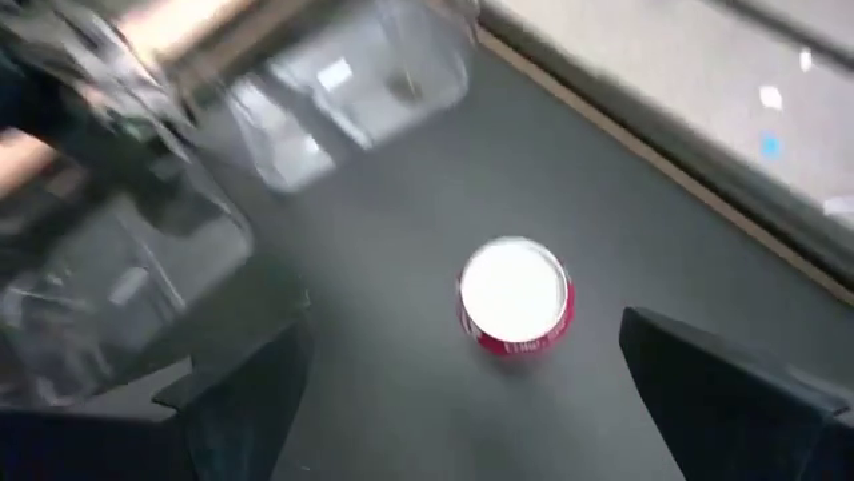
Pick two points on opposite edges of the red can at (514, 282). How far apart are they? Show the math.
True size ≈ 6.0 cm
Edges: (511, 238), (521, 352)
Size in pixels = √((521 − 511)² + (352 − 238)²) = 114 px
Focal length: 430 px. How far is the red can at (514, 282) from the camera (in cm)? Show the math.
Depth = focal length × true size / size in pixels = 430 × 6.0 / 114 = 22.6 cm
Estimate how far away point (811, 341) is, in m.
0.309
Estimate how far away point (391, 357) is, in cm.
34.8
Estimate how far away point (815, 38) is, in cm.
38.2
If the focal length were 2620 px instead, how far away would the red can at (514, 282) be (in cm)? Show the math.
Depth = focal length × true size / size in pixels = 2620 × 6.0 / 114 = 137.9 cm
